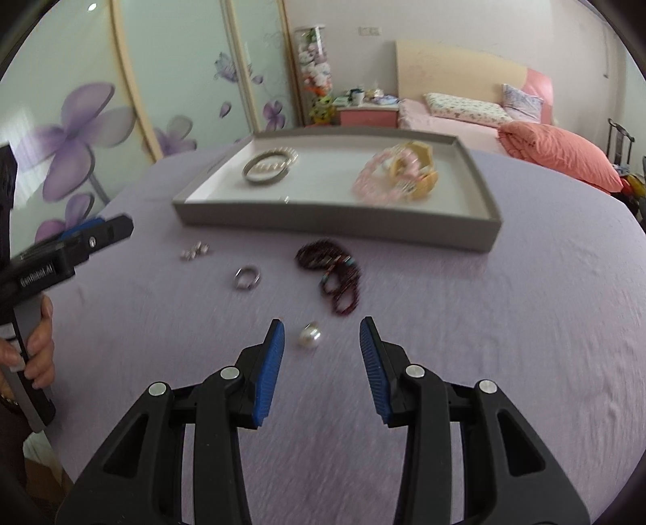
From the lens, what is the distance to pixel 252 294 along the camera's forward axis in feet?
0.601

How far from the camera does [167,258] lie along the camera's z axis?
227mm

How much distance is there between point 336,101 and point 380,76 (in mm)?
483

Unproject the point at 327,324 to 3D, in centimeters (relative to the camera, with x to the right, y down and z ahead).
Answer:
(0.3, 4.1, 15.9)

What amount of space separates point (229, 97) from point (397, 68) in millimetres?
1346

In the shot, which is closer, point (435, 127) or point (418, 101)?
point (435, 127)

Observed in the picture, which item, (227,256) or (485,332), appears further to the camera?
(227,256)

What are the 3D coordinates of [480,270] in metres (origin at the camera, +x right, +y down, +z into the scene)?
(0.127, 0.007, 0.171)

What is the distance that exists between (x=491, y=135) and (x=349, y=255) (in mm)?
1602

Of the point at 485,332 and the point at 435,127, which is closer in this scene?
the point at 485,332

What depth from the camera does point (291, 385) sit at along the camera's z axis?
0.133 m

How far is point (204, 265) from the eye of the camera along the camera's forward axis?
0.690 ft

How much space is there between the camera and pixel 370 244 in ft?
0.668

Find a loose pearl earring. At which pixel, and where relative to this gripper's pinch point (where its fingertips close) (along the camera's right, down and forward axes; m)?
[310, 335], offset (-0.008, 0.008, 0.017)

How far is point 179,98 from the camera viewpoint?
77.9 cm

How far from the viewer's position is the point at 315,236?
0.217 metres

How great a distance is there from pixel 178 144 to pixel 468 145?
1.401 m

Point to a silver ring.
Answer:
(246, 278)

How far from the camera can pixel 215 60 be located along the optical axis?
895 mm
